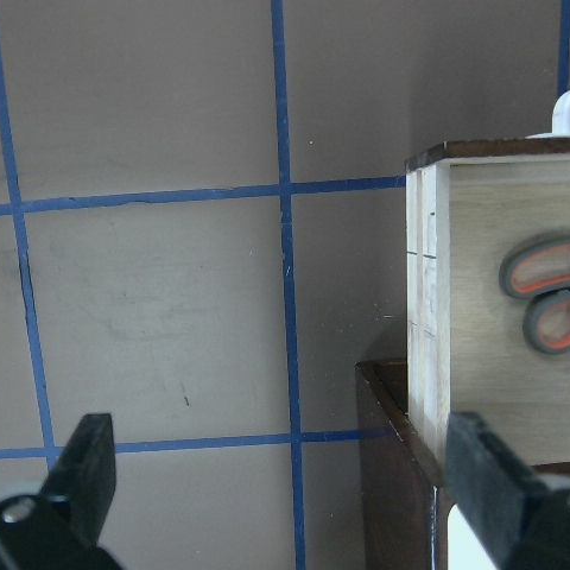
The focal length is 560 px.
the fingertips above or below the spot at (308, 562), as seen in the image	above
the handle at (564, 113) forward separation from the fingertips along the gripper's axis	20.4 cm
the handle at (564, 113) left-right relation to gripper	right
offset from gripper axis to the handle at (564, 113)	right: 18.0 cm; up: 10.3 cm
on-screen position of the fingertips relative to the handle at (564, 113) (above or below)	below
